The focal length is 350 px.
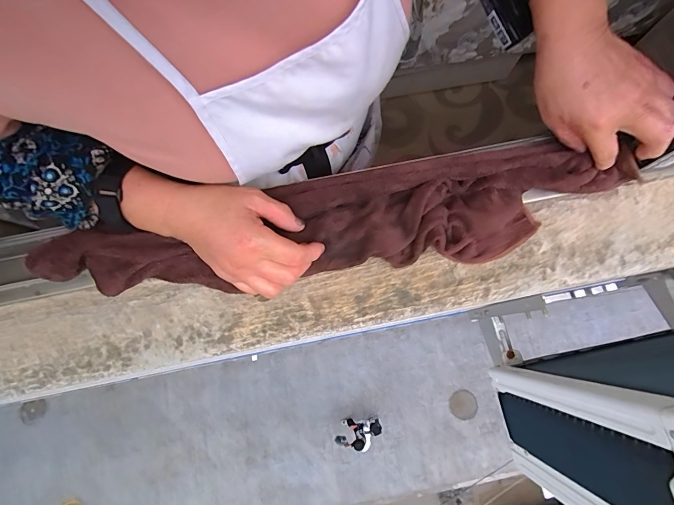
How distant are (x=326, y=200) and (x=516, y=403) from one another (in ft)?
2.49

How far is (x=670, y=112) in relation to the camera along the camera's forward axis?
0.32 m

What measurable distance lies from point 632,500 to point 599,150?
640 millimetres

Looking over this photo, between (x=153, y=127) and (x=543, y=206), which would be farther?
(x=543, y=206)

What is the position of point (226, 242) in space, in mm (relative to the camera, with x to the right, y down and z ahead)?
(-100, -9, 321)

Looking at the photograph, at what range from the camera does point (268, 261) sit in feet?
1.08

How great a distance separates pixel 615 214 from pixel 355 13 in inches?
14.18

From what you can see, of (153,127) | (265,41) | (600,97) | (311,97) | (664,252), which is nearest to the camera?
(265,41)

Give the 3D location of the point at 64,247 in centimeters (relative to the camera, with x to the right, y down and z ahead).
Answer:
(-27.2, -0.5, 35.4)

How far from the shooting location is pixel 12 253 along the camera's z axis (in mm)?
397

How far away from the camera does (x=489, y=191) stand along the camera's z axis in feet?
1.22

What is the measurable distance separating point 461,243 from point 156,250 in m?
0.32

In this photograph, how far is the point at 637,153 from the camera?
14.12 inches

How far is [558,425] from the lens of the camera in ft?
2.50

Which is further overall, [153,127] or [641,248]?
[641,248]

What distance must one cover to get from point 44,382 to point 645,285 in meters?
1.40

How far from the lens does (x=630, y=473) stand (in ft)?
2.07

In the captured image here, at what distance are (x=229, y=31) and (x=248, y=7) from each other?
17 millimetres

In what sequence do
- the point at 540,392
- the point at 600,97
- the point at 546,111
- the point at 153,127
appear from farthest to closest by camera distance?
the point at 540,392 > the point at 546,111 > the point at 600,97 > the point at 153,127

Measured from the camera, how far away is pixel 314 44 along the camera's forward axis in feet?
0.74

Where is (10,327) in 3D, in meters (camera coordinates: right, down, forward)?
(-0.356, 0.082, 0.387)

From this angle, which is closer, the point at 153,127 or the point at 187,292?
the point at 153,127

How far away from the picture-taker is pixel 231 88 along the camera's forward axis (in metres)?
0.23
